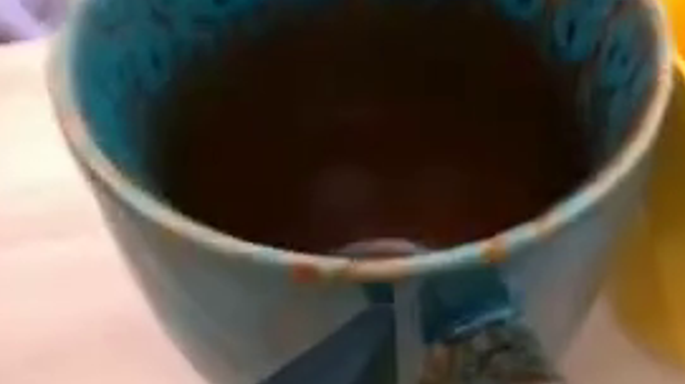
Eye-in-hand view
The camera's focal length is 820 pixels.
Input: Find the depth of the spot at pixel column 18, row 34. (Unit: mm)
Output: 393
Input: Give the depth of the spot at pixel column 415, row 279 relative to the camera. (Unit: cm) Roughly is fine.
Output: 11
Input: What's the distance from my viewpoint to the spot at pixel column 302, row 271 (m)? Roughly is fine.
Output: 0.10
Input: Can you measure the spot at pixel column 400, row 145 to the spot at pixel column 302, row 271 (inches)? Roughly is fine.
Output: 4
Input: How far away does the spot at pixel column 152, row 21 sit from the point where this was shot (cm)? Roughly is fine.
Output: 16
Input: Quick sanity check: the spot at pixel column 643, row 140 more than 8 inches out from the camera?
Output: No.
